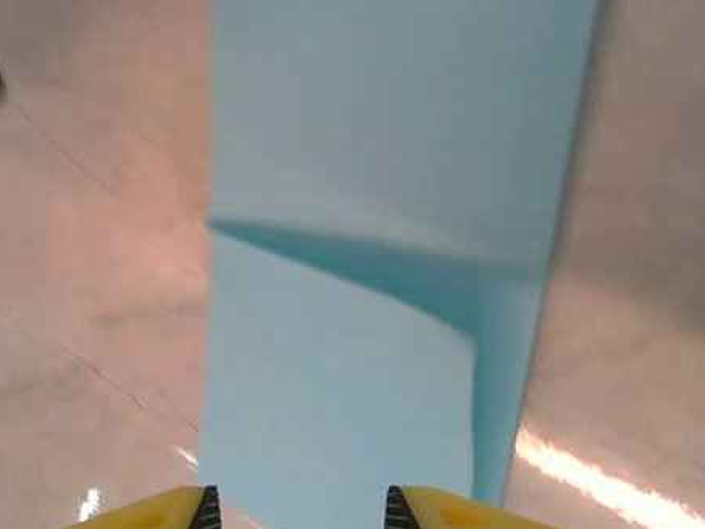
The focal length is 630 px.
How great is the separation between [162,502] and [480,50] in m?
0.107

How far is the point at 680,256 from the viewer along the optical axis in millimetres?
123

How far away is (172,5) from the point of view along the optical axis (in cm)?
17.3

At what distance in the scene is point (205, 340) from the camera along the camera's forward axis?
0.618 ft

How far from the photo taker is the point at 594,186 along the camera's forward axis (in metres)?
0.128

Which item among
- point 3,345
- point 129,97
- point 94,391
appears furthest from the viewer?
point 3,345

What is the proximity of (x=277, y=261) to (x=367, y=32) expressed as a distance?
0.205ft

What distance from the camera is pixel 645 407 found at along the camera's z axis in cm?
13.0

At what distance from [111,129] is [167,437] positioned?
0.340ft

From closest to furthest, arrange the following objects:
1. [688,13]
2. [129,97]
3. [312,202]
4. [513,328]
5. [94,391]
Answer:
[688,13]
[513,328]
[312,202]
[129,97]
[94,391]

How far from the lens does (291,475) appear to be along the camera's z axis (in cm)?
18.0

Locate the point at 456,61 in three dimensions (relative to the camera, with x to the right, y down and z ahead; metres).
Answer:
(0.022, -0.043, 0.137)

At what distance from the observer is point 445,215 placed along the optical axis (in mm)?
144

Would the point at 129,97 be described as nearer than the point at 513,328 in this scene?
No

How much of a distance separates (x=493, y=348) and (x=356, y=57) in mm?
74

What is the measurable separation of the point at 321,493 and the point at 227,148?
0.101 metres

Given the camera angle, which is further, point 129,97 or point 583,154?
point 129,97

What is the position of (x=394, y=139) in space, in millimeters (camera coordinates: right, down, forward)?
(9, -29, 147)

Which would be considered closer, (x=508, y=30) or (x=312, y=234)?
(x=508, y=30)

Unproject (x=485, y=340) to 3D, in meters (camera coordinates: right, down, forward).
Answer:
(0.030, 0.017, 0.145)

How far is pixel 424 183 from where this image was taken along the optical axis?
0.145 metres

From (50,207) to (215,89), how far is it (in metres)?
0.089

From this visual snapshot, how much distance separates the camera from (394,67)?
0.144 m
